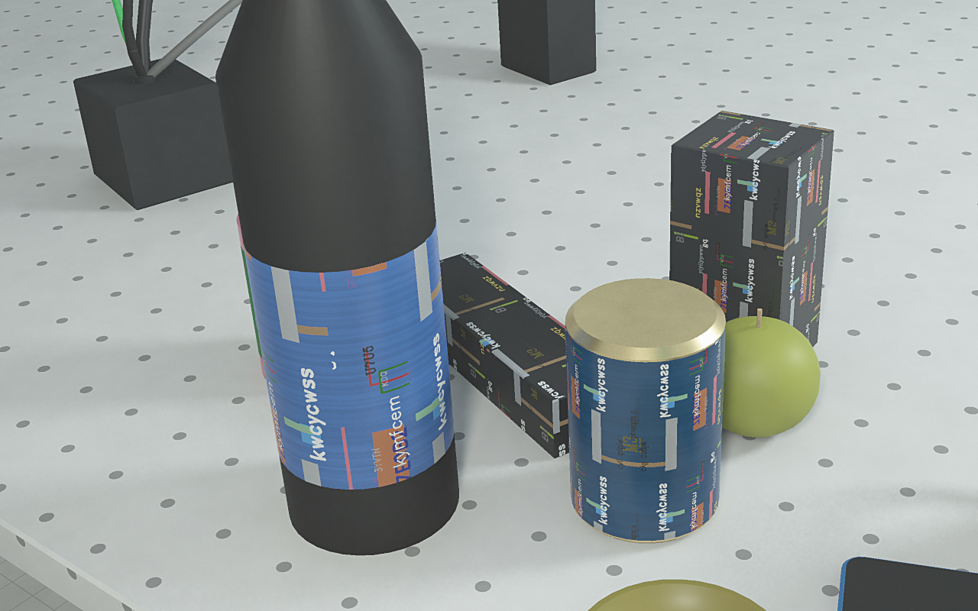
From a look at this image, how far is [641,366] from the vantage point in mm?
554

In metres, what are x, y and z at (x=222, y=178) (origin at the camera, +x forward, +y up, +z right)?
(1.025, 0.104, -0.217)

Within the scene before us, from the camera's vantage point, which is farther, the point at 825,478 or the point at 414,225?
the point at 825,478

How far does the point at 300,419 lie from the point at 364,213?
0.112m

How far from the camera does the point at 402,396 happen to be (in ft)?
1.888

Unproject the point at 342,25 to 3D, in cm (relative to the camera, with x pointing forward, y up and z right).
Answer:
(50.2, 11.2, -5.8)

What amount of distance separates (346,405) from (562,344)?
17.3 centimetres

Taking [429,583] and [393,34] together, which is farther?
[429,583]

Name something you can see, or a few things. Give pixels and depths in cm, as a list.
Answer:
- can (645,408): 56.5 cm

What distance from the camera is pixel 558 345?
70.3 centimetres

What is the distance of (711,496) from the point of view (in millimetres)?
607

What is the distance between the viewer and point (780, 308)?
69.2 centimetres

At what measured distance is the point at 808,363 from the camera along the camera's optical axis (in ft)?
2.137

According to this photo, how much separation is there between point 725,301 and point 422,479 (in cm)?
21.6

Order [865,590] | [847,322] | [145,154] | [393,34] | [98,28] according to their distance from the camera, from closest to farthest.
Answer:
1. [393,34]
2. [865,590]
3. [847,322]
4. [145,154]
5. [98,28]

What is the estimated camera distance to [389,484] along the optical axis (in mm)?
594

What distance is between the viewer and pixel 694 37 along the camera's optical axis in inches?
51.41

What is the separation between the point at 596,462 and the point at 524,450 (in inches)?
3.70
